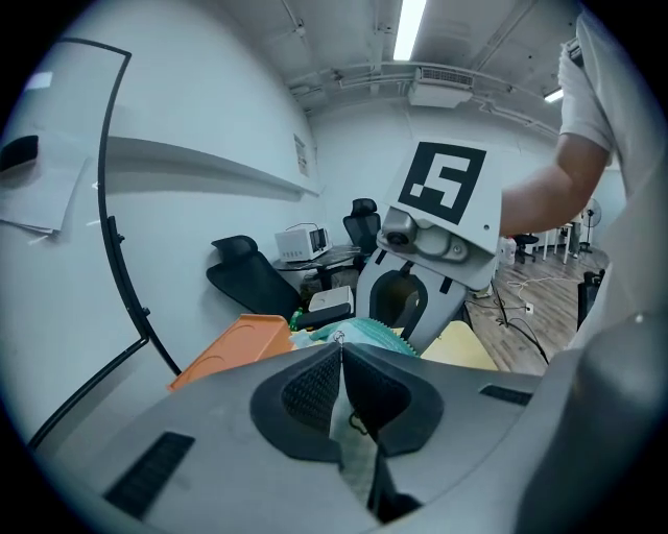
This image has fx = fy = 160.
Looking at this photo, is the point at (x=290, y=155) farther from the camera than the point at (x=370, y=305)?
yes

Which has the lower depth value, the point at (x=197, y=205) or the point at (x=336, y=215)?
the point at (x=197, y=205)

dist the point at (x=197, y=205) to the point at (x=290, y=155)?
128.9 cm

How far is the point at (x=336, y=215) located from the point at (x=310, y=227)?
168.9 cm

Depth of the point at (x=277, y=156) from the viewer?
124.0 cm

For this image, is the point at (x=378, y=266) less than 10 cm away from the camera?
no

